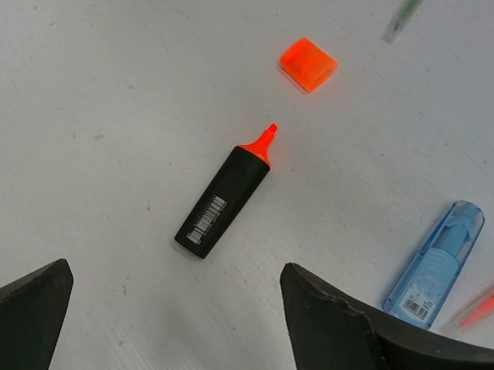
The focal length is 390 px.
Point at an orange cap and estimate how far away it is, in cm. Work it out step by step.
Pixel: (307, 65)
Edges: (291, 48), (325, 80)
Span in pixels = sqrt((325 - 291)^2 + (80 - 48)^2) = 47 px
Physical span ≈ 3.2 cm
Distance = focal length * physical span / span in pixels = 390 * 3.2 / 47 = 26.6 cm
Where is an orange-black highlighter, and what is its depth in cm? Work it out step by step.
Pixel: (244, 169)
Edges: (188, 248), (275, 125)
Span in pixels = sqrt((275 - 188)^2 + (248 - 125)^2) = 151 px
Physical span ≈ 9.9 cm
Distance = focal length * physical span / span in pixels = 390 * 9.9 / 151 = 25.6 cm
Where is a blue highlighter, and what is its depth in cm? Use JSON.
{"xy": [415, 300], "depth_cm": 21.8}
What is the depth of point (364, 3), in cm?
27.6
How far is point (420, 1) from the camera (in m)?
0.271
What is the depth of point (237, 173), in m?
0.245
